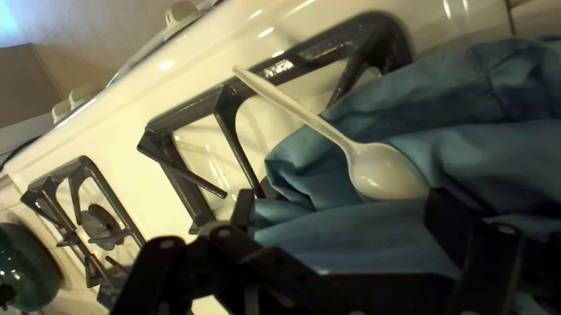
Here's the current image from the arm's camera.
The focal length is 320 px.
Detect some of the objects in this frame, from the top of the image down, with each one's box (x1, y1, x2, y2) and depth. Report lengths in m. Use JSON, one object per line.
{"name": "black stove grate", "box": [138, 13, 412, 234], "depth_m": 0.179}
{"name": "blue cloth", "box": [255, 36, 561, 278], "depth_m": 0.168}
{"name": "white plastic spoon", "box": [233, 66, 428, 200], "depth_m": 0.170}
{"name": "black stove grate", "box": [21, 156, 146, 293], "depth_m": 0.532}
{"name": "dark green pot", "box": [0, 223, 61, 312], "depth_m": 0.665}

